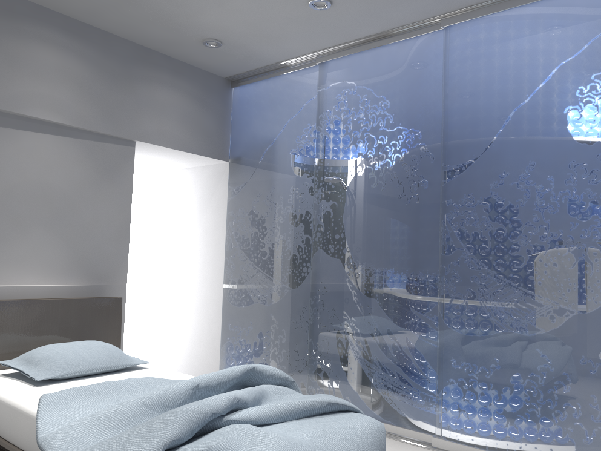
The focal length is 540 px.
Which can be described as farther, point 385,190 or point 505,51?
point 385,190

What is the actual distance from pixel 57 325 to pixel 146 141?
5.05 ft

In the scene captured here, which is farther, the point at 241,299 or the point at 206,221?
the point at 206,221

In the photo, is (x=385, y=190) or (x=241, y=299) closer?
(x=385, y=190)

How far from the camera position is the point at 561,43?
3.00 meters

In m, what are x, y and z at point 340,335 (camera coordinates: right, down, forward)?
(0.29, 0.79, 3.86)

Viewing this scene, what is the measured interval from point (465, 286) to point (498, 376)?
545 mm

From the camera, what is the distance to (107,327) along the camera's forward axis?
3701 mm

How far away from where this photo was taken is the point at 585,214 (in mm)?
2850

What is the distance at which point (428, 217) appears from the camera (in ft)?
11.4

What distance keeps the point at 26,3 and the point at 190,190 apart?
2159mm

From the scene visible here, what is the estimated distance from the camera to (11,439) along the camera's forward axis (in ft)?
8.07

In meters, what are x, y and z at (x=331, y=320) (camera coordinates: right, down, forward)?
(0.23, 0.69, 3.92)

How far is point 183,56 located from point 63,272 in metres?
1.94

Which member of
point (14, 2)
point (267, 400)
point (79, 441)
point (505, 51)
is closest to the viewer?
point (79, 441)

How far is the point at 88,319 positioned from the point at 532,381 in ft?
9.15

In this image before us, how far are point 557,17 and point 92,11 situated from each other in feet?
9.61

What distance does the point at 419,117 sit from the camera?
3.58 m

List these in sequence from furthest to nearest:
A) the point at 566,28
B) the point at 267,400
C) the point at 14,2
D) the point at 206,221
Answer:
the point at 206,221
the point at 14,2
the point at 566,28
the point at 267,400

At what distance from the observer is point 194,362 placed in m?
4.98

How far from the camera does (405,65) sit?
368 centimetres

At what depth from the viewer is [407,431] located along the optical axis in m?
3.45

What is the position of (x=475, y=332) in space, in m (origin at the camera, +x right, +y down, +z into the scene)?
(1.04, 0.64, 3.19)
